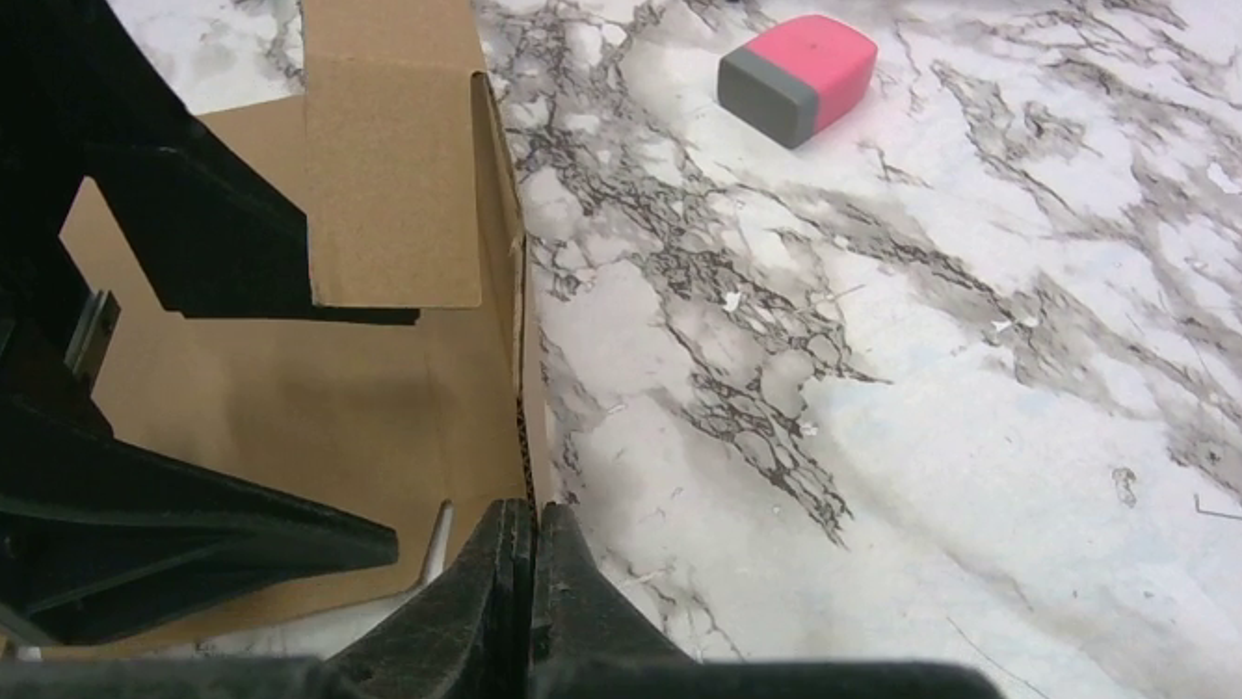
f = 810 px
1. In the wrist camera image, does the cardboard at pixel <378, 421> need to be moved right or left to be at the pink eraser? Return JSON.
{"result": "right"}
2. Moving the cardboard at pixel <378, 421> toward the pink eraser: up or down, as seen in the picture? Return JSON.
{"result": "up"}
3. For grasp planning: is the width of the pink eraser less than 9 centimeters? Return JSON.
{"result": true}
